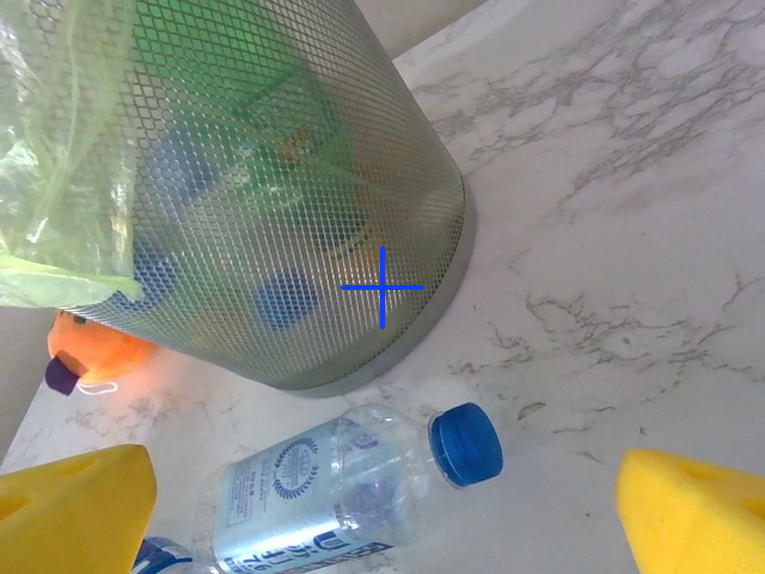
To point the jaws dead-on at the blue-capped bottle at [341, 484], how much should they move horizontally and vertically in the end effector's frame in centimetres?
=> left by 1.9 cm, down by 8.7 cm
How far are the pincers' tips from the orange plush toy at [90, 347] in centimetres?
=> ~42.2 cm
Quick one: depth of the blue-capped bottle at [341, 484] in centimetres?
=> ~20.0 cm
